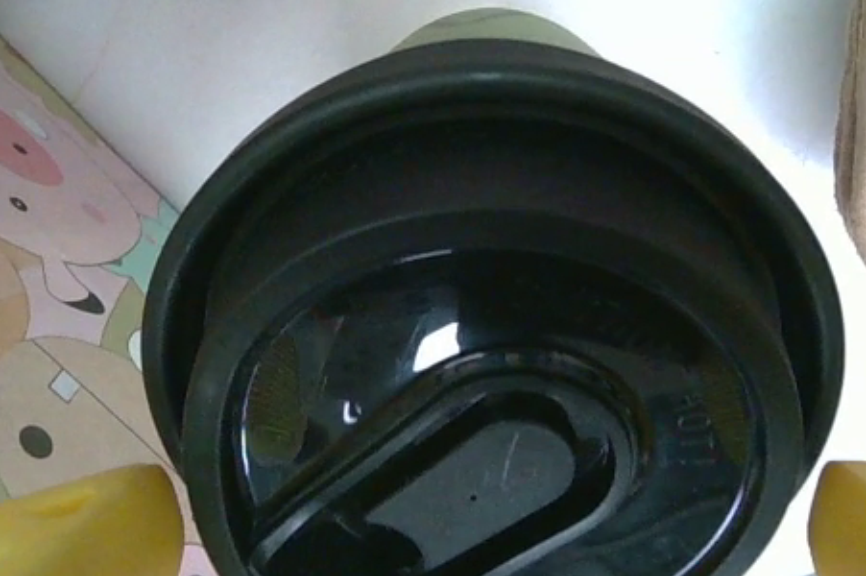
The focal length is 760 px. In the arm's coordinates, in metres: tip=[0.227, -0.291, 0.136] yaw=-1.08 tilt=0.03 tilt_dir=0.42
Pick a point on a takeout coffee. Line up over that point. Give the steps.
Takeout coffee: pixel (490, 379)
Going straight down, the gripper lands at: (493, 502)
Gap right in the image ~ 0.000 m
Gap up in the image ~ 0.023 m
Image right, in the arm's axes = (cos(yaw), sin(yaw)) = (cos(-1.08), sin(-1.08)) = (0.471, -0.882)
Image up, in the arm's axes = (-sin(yaw), cos(yaw)) = (0.882, 0.471)
Move = gap right * image right + gap up * image up = 0.000 * (0.471, -0.882) + 0.023 * (0.882, 0.471) = (0.020, 0.011) m
Goal = tip + move = (0.227, -0.291) + (0.020, 0.011) = (0.247, -0.280) m
Length of the move = sqrt(0.020**2 + 0.011**2) = 0.023 m
Lined up to begin with (within 0.02 m)? 0.023 >= 0.02, so no
